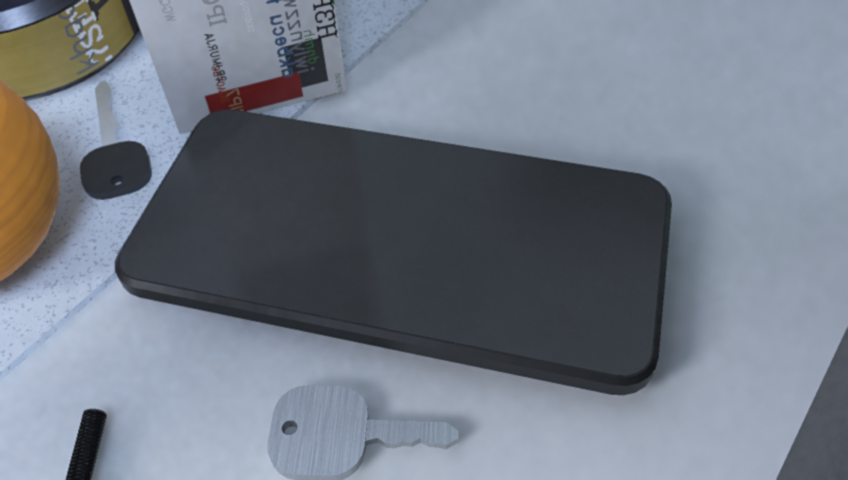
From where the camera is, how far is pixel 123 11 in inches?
11.21

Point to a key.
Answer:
(338,433)

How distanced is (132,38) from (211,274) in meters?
0.12

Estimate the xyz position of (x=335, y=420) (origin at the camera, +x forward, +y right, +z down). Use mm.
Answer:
(201, -22, 45)

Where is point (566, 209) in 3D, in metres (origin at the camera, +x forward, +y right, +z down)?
(0.231, 0.041, -0.009)

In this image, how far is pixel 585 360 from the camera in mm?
201

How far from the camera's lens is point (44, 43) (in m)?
0.26

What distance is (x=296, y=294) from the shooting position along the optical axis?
8.51 inches

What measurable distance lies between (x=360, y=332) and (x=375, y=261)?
2.2 cm

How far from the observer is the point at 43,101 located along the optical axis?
0.919 feet

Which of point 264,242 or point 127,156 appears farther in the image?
point 127,156

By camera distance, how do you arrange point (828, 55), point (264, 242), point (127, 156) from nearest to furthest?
1. point (264, 242)
2. point (127, 156)
3. point (828, 55)

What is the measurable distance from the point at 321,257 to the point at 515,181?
0.202ft

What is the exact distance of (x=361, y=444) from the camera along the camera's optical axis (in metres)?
0.20

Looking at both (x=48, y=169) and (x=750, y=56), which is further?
(x=750, y=56)

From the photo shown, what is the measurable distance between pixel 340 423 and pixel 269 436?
0.058 feet

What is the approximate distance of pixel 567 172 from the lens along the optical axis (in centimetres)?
24.0

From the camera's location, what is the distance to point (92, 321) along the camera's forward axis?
8.90 inches
